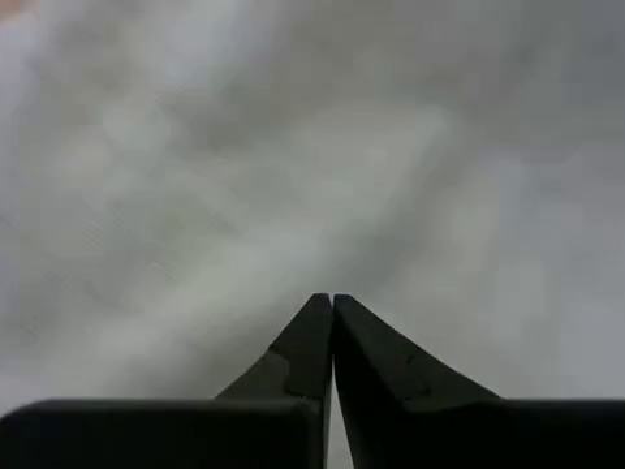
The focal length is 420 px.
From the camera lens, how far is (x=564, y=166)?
195 mm

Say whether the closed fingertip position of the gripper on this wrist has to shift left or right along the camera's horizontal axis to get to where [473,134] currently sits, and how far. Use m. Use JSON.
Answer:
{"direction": "right", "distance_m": 0.063}

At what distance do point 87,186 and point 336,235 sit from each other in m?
0.082

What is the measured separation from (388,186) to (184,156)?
0.248 ft

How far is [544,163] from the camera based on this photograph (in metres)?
0.192

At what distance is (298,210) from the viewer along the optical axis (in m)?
0.147

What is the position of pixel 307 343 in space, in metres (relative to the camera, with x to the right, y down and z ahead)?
(-0.001, 0.020, 0.076)

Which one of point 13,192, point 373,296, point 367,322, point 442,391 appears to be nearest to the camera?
point 442,391

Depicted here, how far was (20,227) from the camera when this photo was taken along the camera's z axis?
11.6cm

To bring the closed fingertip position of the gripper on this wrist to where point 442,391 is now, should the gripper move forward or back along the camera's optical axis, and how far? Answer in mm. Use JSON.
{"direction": "back", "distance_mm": 50}

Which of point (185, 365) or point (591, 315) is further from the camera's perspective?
point (591, 315)

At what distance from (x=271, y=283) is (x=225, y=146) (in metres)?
0.050

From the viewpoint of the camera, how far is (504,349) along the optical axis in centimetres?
15.9

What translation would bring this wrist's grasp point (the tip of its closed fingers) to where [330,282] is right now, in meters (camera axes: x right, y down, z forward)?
(0.001, -0.004, 0.034)

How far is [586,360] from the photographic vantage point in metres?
0.171

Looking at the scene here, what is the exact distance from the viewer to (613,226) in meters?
0.196

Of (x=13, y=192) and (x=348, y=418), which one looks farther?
(x=13, y=192)

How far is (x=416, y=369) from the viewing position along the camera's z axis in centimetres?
6.7

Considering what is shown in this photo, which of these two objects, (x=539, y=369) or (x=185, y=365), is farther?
(x=539, y=369)

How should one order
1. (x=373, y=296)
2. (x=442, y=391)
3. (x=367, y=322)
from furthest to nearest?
(x=373, y=296) > (x=367, y=322) > (x=442, y=391)

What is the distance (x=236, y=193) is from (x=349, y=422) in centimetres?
8.3

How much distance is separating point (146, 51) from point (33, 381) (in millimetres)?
110

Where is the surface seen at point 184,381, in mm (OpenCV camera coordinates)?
(-37, 43, 120)

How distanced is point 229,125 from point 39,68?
62 mm

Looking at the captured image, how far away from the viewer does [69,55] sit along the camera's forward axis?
0.440 feet

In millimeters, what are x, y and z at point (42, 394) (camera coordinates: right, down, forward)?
(-72, 42, 108)

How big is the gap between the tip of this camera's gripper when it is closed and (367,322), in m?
0.024
